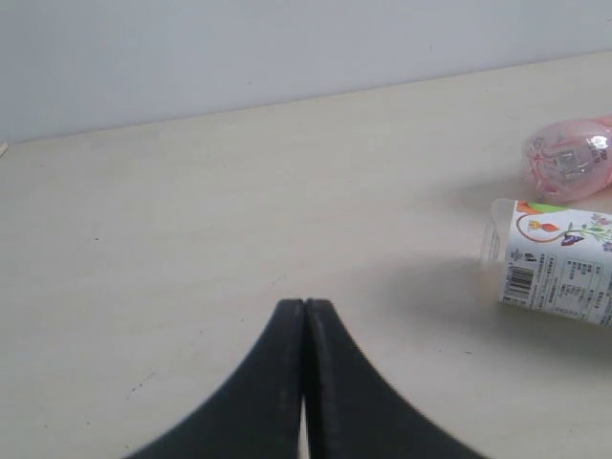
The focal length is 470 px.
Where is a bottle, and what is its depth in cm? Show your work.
Location: (547, 253)
Edges: (542, 311), (559, 207)
Size in the image = sqrt((559 - 542)^2 + (311 - 207)^2) = 105 px
Real size: about 6.9 cm
Distance = focal length * real size / size in the image = 470 * 6.9 / 105 = 30.9 cm
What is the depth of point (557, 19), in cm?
63.6
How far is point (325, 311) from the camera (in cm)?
10.8
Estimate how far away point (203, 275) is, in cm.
39.7
